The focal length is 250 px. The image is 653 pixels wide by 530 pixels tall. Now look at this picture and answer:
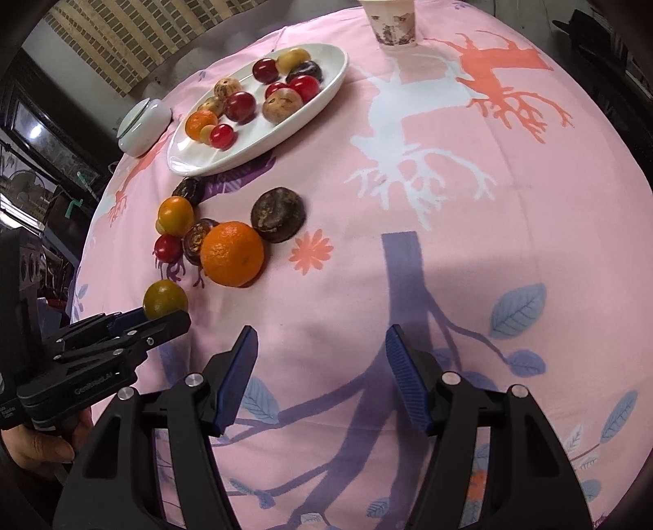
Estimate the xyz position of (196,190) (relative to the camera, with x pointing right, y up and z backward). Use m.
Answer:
(-0.138, 0.082, -0.237)

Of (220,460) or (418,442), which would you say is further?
(220,460)

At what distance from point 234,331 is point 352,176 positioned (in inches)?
5.89

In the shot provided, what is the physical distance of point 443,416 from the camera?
6.0cm

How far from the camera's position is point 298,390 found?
0.148 meters

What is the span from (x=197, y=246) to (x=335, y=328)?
136 millimetres

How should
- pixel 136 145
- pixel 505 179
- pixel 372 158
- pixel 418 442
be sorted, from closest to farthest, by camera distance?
pixel 418 442, pixel 505 179, pixel 372 158, pixel 136 145

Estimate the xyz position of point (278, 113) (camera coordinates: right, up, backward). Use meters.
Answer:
(-0.042, 0.145, -0.203)

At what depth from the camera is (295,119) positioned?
0.185 meters

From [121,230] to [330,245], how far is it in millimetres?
377

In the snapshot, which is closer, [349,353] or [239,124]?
[349,353]

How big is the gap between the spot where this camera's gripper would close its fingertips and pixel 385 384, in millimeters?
48

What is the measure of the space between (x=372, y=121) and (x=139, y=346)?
0.255 m

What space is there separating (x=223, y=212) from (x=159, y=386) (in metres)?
0.188

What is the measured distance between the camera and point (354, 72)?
0.236 m

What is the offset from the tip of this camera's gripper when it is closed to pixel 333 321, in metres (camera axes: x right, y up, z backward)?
(0.005, 0.002, -0.027)

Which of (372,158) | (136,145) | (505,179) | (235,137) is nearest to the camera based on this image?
(505,179)

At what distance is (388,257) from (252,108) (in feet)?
0.774

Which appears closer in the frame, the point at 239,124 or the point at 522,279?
the point at 522,279

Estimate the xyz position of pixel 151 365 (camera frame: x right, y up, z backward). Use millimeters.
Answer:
(-181, -104, -202)

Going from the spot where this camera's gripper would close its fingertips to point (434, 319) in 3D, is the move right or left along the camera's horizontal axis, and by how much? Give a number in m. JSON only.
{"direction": "right", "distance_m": 0.063}

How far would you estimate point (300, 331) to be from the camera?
0.161 m

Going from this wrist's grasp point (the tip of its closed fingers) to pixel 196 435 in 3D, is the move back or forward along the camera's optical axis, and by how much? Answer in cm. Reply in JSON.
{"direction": "back", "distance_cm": 8.0}

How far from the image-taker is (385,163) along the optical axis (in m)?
0.178

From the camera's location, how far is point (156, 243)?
21.9 centimetres

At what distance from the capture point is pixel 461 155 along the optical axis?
0.153m

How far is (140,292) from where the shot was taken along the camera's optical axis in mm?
245
